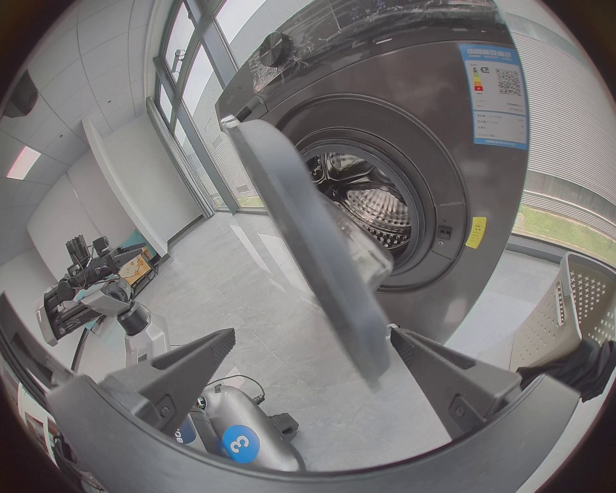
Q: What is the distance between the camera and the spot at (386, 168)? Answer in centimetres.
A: 21.3cm
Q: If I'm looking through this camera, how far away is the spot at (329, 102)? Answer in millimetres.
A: 187mm
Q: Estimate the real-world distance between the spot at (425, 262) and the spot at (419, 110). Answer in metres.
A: 0.248m
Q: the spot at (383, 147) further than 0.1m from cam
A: Yep
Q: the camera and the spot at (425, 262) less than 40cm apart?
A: Yep
